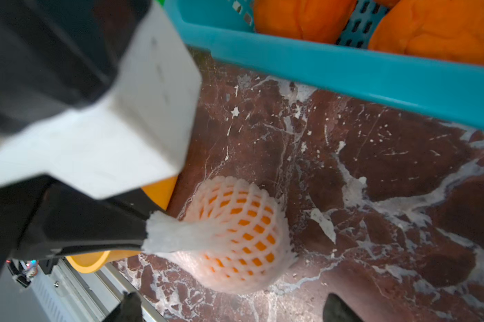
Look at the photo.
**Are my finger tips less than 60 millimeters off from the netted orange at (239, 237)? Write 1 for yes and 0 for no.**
1

